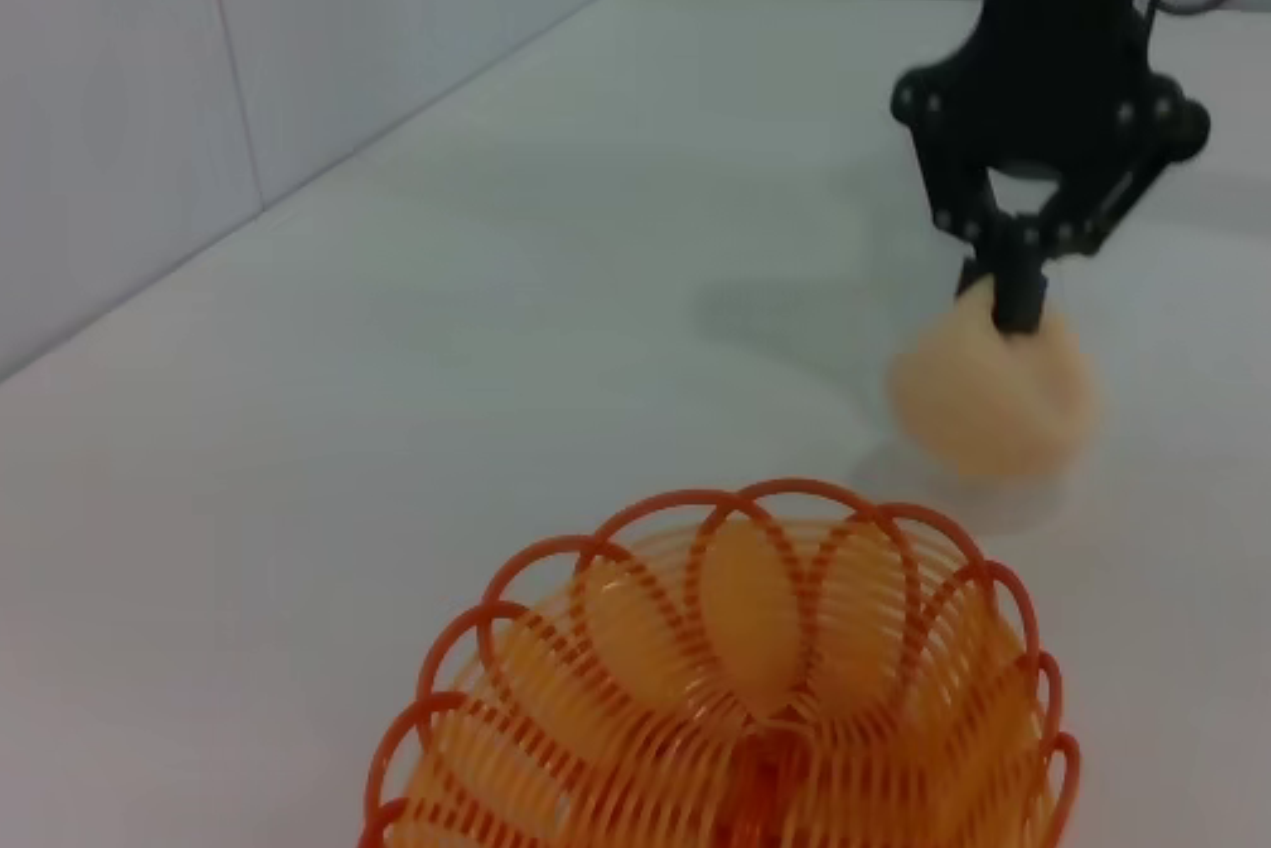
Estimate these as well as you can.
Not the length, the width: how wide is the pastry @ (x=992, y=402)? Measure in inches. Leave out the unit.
2.1
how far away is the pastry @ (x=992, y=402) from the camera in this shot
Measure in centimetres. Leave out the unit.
42.8
